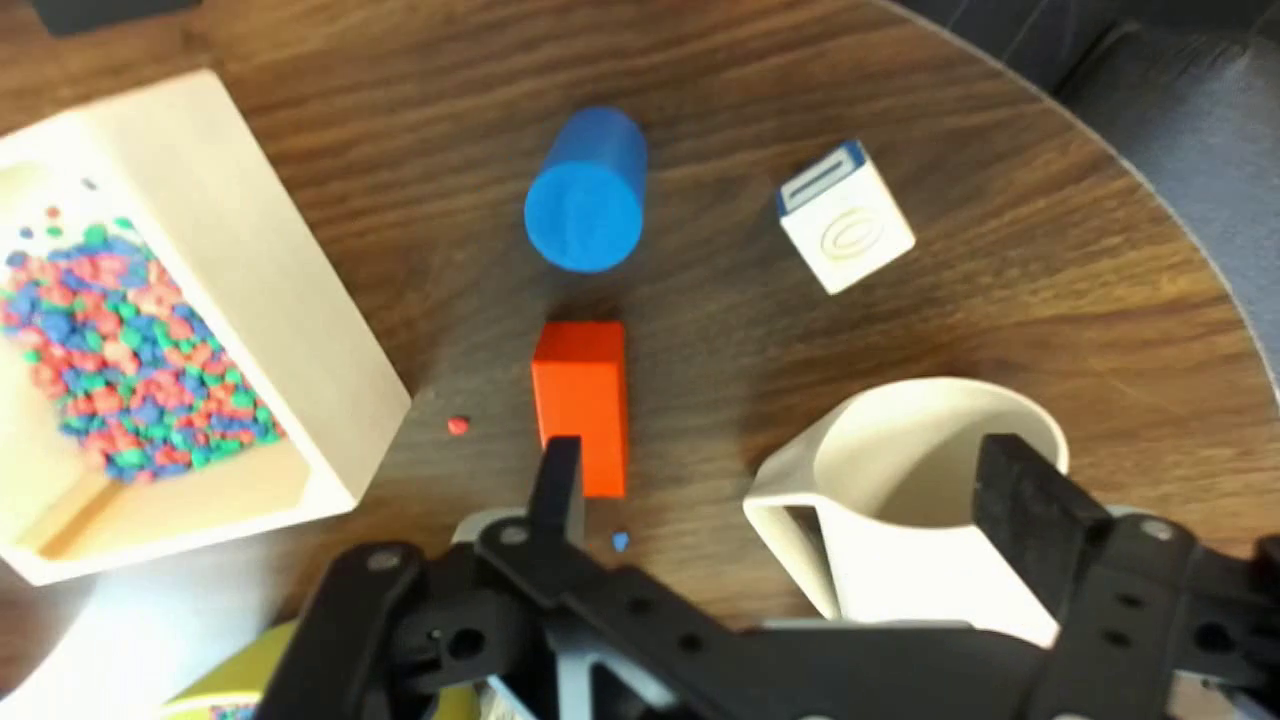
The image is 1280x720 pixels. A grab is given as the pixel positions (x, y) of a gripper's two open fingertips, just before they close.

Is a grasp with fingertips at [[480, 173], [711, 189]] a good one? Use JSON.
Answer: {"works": true}

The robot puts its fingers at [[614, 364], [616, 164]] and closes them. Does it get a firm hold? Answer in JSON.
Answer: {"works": false, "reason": "finger_hits_object"}

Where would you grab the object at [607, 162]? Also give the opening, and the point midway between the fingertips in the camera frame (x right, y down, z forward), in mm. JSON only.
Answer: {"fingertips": [[506, 149], [679, 208]], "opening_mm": 52, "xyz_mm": [-14, -53, 209]}

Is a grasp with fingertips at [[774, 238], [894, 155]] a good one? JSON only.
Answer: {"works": true}

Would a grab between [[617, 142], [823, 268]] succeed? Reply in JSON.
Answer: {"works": false, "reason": "finger_hits_object"}

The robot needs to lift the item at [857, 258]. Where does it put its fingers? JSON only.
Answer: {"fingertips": [[765, 250], [912, 157]]}

